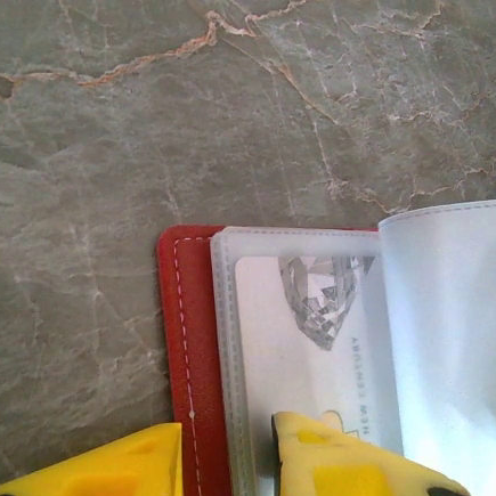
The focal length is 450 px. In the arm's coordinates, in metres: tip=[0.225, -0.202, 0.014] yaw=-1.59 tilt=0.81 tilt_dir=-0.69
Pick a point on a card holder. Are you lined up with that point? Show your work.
Card holder: at (178, 342)
Going straight down, the gripper lands at: (232, 440)
Offset right in the picture: about -0.010 m
Offset up in the picture: about 0.021 m
Picture right, in the arm's axes = (cos(yaw), sin(yaw)) = (cos(-1.59), sin(-1.59)) = (-0.019, -1.000)
Picture up, in the arm's axes = (-sin(yaw), cos(yaw)) = (1.000, -0.019)
Move = offset right * picture right + offset up * picture up = -0.010 * (-0.019, -1.000) + 0.021 * (1.000, -0.019) = (0.021, 0.010) m
Target = tip + move = (0.225, -0.202) + (0.021, 0.010) = (0.246, -0.192) m
Distance to move = sqrt(0.021^2 + 0.010^2) = 0.023 m
Lined up (within 0.02 m)? 0.023 >= 0.02, so no
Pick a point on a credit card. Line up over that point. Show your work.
Credit card: at (307, 342)
Going straight down, the gripper lands at: (232, 440)
Offset right in the picture: about 0.019 m
Offset up in the picture: about 0.020 m
Picture right, in the arm's axes = (cos(yaw), sin(yaw)) = (cos(-1.59), sin(-1.59)) = (-0.019, -1.000)
Picture up, in the arm's axes = (-sin(yaw), cos(yaw)) = (1.000, -0.019)
Move = offset right * picture right + offset up * picture up = 0.019 * (-0.019, -1.000) + 0.020 * (1.000, -0.019) = (0.020, -0.019) m
Target = tip + move = (0.225, -0.202) + (0.020, -0.019) = (0.245, -0.221) m
Distance to move = sqrt(0.020^2 + (-0.019)^2) = 0.028 m
Lined up before the move (within 0.02 m)? 0.028 >= 0.02, so no
